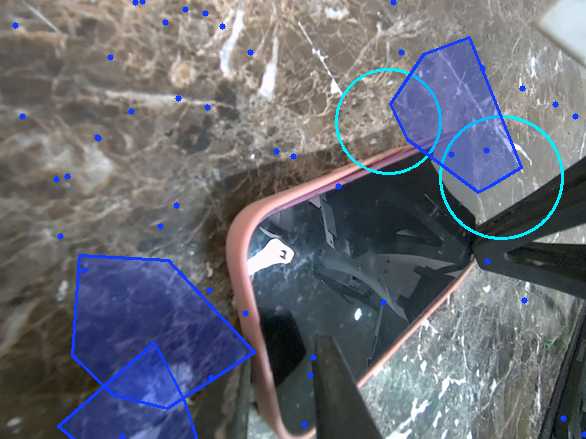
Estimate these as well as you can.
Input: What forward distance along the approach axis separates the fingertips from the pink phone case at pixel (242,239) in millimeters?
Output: 10 millimeters ahead.
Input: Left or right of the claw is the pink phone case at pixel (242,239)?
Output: Left!
